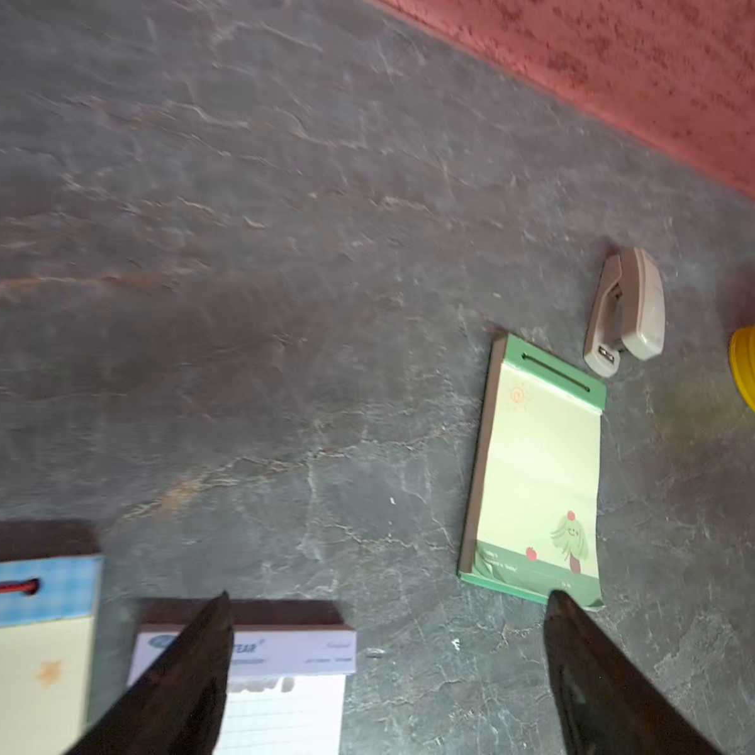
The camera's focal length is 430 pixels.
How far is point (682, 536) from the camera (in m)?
0.330
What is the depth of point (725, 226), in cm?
49.2
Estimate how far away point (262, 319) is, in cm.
23.2
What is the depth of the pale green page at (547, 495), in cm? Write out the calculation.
True span ≈ 12.5 cm
Opposite edges: (535, 596), (561, 390)
Apparent span = √((561 − 535)² + (596 − 390)²) = 208 px
Distance from the camera = focal length × true span / apparent span = 430 × 12.5 / 208 = 25.8 cm
